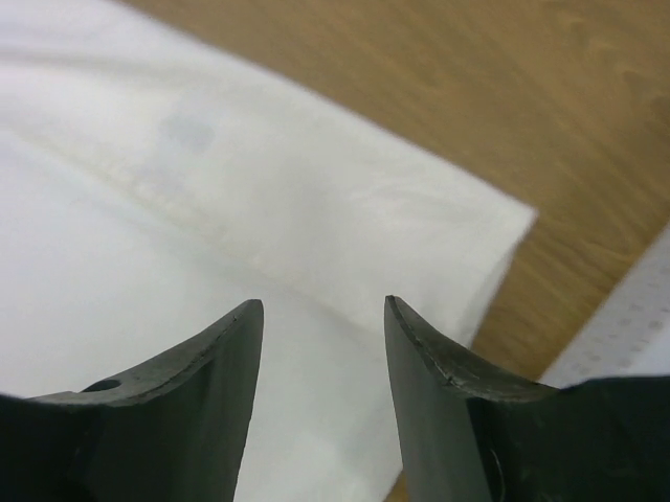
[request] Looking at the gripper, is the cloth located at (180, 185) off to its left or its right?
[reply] left
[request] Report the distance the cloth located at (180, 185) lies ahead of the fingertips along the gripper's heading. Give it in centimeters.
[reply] 10.4
